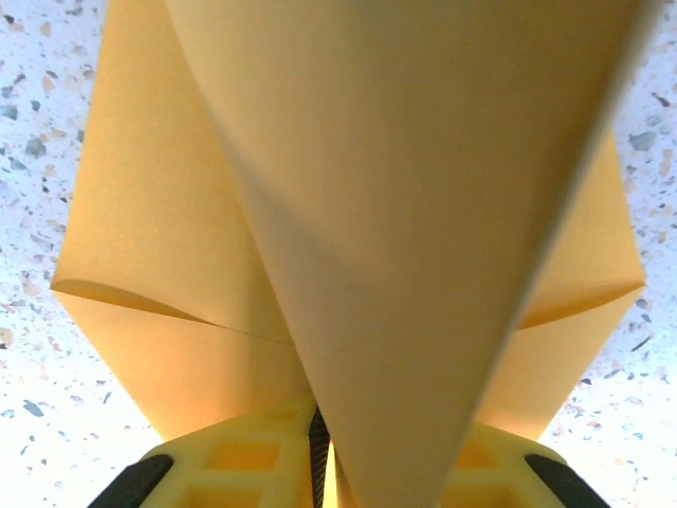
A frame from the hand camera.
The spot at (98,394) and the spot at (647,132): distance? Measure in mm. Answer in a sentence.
A string stretched from the spot at (98,394) to the spot at (647,132) would measure 124 millimetres.
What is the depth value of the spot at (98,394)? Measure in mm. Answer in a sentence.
From the lens, the spot at (98,394) is about 91 millimetres away.
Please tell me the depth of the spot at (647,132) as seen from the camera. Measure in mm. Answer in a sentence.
Along the camera's viewing axis, the spot at (647,132) is 75 millimetres out.
